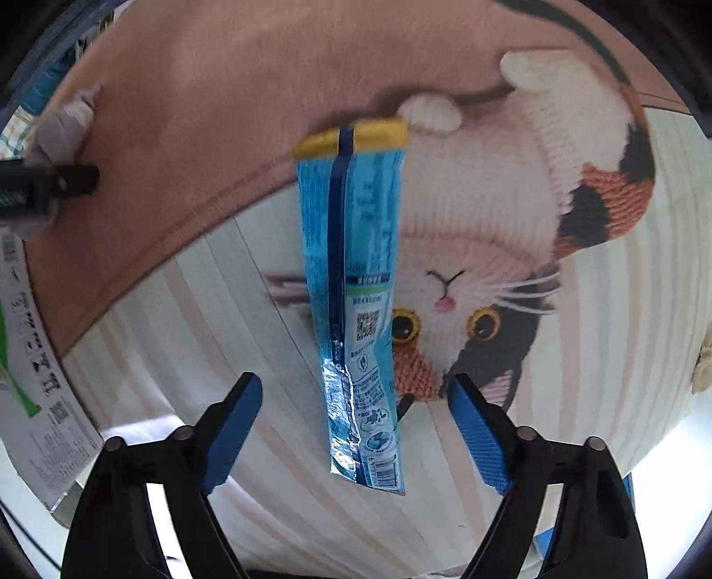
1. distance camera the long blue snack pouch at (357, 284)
3.6 inches
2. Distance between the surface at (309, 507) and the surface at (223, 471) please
5.5 inches
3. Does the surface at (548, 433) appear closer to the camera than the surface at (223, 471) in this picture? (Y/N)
N
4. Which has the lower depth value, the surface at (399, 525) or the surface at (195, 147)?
The surface at (195, 147)
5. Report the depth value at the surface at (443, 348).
4.7 inches
